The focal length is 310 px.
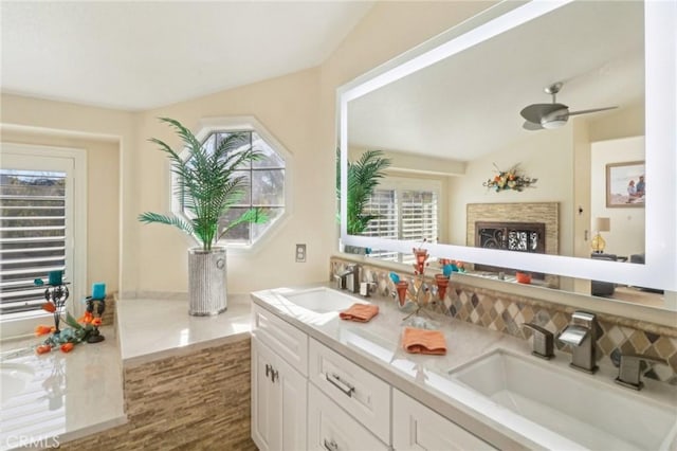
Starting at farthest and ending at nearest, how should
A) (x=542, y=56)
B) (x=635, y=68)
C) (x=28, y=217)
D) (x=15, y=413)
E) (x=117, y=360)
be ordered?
1. (x=28, y=217)
2. (x=117, y=360)
3. (x=15, y=413)
4. (x=542, y=56)
5. (x=635, y=68)

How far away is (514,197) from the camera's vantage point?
1.24 meters

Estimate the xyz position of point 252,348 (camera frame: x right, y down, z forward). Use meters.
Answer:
(-0.53, 0.75, 1.90)

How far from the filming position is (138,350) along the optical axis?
169 centimetres

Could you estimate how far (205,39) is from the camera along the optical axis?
75.2 inches

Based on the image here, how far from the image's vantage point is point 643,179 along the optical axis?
931 mm

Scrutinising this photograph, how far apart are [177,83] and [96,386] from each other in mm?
2081

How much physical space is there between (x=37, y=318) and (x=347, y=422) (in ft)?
9.54

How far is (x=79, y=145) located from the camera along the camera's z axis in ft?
8.90

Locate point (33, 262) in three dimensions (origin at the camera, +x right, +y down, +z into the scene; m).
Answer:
(-2.48, 0.30, 2.53)

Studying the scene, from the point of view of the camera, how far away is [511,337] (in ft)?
3.88

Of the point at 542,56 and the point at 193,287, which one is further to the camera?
the point at 193,287

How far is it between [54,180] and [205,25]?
1.98 m

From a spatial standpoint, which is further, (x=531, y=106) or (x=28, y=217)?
(x=28, y=217)

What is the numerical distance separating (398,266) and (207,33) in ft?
5.83

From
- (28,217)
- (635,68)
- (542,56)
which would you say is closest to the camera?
(635,68)

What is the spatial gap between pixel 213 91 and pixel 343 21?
122 centimetres

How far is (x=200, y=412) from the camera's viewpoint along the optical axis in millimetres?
1777

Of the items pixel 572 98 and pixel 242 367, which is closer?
pixel 572 98

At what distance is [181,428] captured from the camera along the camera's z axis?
1.73m

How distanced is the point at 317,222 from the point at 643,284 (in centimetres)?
181

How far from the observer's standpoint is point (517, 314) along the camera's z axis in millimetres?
1181

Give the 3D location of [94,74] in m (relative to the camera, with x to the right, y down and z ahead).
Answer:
(-1.65, -1.02, 2.11)
